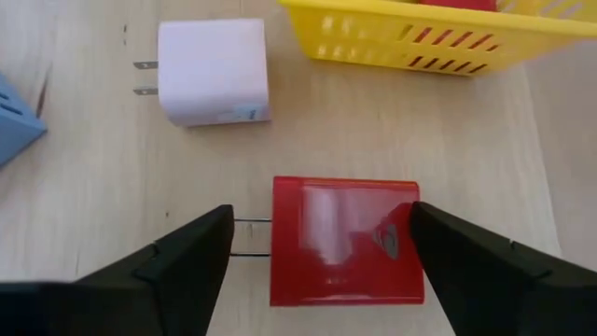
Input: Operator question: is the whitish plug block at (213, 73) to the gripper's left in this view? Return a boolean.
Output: true
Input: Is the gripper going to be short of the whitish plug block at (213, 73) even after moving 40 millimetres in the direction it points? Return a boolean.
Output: false
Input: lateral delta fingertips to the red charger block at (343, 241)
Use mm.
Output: right: 5 millimetres
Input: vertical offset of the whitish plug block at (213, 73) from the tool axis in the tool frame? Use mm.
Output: up: 49 millimetres
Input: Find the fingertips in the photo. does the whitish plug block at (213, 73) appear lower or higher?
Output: higher
